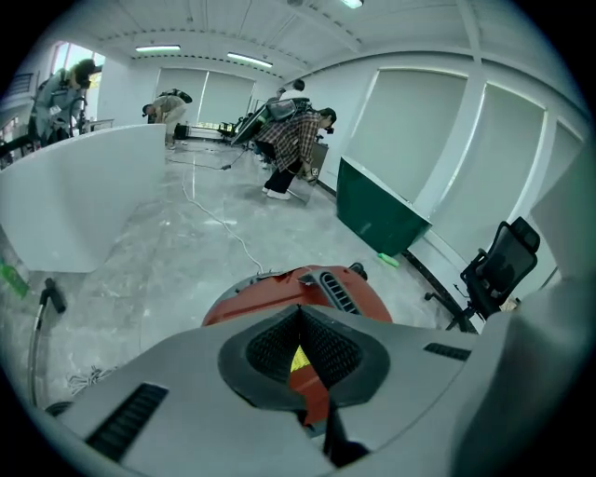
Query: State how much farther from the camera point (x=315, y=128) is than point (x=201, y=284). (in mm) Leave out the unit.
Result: 566
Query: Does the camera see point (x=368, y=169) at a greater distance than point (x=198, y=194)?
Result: yes
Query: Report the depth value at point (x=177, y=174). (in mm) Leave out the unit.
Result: 1255
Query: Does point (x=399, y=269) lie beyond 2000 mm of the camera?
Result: no
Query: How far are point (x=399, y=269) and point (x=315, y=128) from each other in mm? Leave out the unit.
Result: 1600
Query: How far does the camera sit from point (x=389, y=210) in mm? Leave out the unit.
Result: 1147
